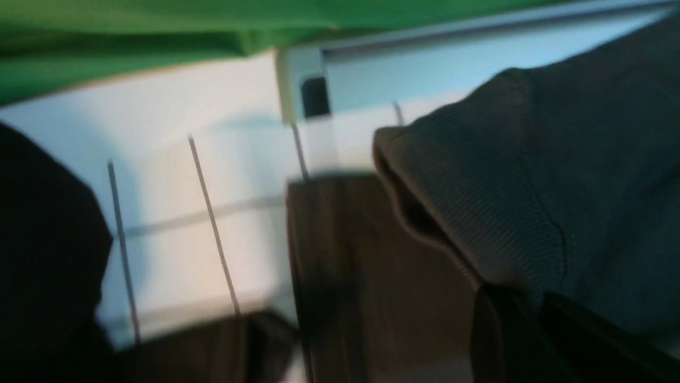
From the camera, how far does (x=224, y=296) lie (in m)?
0.19

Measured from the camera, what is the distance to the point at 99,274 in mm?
196

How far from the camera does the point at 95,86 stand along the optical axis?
0.20 metres

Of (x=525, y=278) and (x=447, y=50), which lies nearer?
(x=525, y=278)

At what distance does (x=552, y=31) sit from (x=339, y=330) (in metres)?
0.15

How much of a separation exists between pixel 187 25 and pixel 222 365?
132 millimetres

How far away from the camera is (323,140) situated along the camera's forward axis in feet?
0.67

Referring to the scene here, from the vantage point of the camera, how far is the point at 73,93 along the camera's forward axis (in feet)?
0.67

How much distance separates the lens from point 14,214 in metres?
0.17

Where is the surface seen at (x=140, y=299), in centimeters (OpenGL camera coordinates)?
(-8.4, -4.2, -20.0)

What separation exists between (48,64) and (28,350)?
0.11 metres

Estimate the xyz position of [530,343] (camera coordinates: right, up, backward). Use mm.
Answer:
(35, -27, -90)

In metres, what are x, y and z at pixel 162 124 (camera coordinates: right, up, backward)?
(-0.074, 0.030, -0.200)

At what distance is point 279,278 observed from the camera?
0.20 m

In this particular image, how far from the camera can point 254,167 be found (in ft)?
0.64

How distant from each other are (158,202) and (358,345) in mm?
102

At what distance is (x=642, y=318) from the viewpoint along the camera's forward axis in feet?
0.61

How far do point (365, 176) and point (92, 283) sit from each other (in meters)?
0.12

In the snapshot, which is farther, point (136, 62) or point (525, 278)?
point (136, 62)

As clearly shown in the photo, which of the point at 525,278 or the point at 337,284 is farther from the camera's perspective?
the point at 337,284

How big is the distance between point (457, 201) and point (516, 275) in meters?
0.02
